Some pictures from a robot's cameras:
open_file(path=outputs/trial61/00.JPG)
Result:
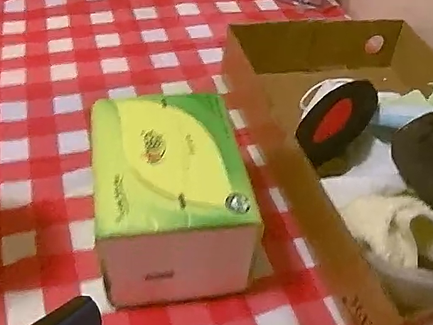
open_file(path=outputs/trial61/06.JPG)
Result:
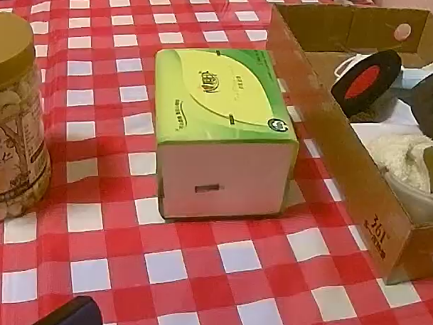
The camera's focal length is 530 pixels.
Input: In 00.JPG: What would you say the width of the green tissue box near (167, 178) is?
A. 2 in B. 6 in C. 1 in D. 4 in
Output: D
